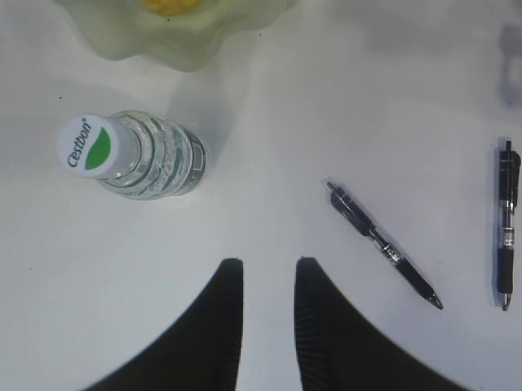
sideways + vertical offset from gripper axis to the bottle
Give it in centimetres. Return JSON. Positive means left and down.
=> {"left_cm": 6.4, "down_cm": -0.2}
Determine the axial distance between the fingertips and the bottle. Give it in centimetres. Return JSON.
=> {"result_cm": 12.0}
